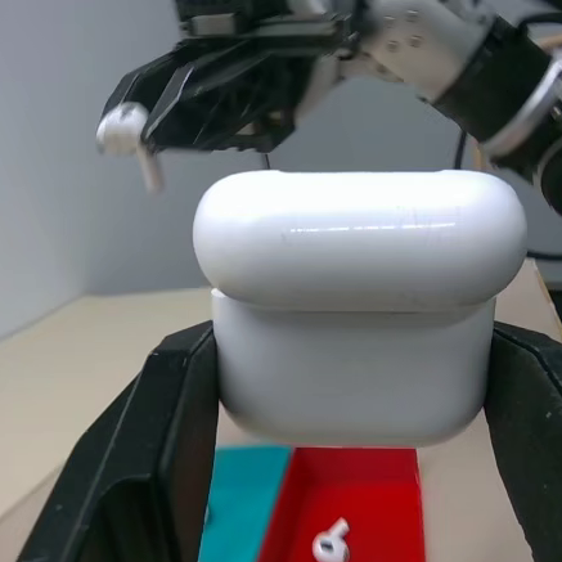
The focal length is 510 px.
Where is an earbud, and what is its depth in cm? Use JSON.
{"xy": [331, 552], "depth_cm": 24.9}
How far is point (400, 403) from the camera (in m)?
0.087
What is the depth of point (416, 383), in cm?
8.6
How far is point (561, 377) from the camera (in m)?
0.071
